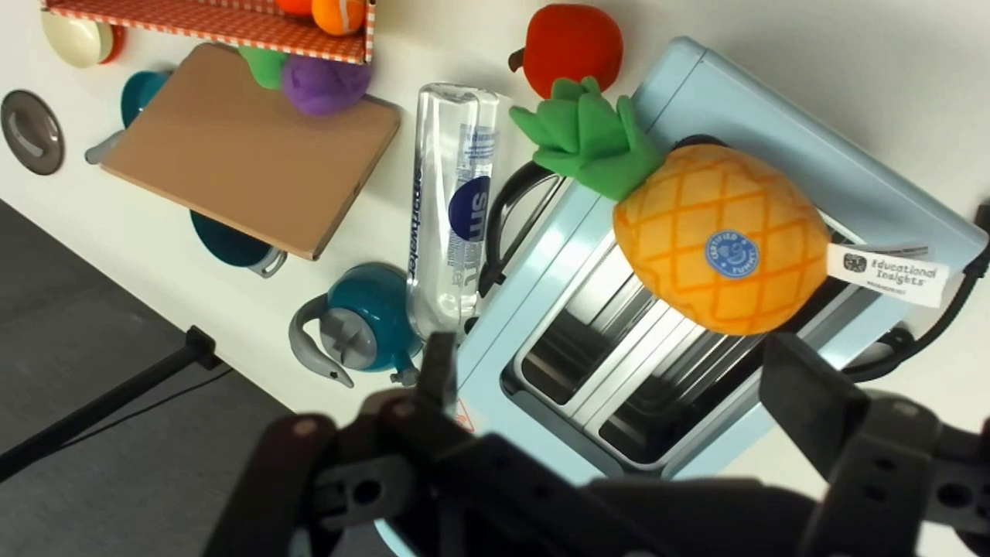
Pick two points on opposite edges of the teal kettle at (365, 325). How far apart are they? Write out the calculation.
Actual size ≈ 12.0 cm
Edge pixels: (289, 327), (408, 324)
Size in pixels = √((408 - 289)² + (327 - 324)²) = 119 px
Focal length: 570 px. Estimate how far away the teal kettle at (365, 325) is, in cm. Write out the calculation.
Depth = focal length · actual size / size in pixels = 570 · 12.0 / 119 = 57.5 cm
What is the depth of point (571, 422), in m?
0.404
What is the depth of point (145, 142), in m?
0.569
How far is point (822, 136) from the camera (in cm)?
28.2
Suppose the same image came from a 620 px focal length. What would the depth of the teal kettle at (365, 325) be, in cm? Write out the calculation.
Depth = focal length · actual size / size in pixels = 620 · 12.0 / 119 = 62.5 cm
